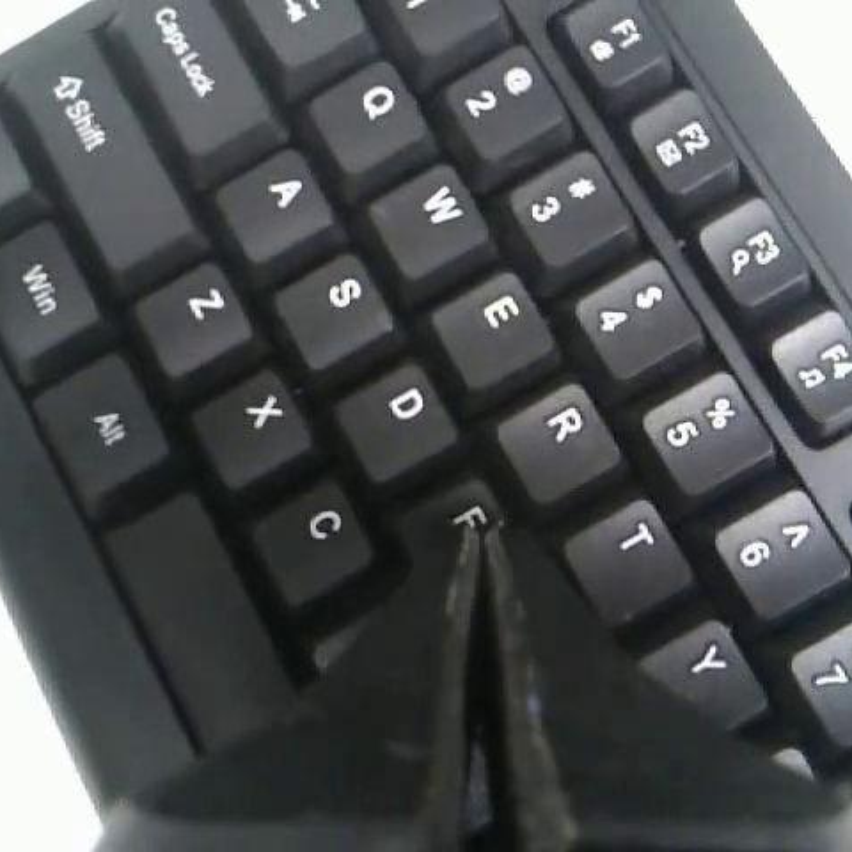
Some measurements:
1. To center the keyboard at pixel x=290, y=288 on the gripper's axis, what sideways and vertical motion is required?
2.8 centimetres left and 4.2 centimetres up, roughly.
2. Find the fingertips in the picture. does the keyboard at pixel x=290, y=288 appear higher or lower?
In the picture, the keyboard at pixel x=290, y=288 appears higher than the fingertips.
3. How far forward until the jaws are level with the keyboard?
The keyboard is 2.8 centimetres ahead.
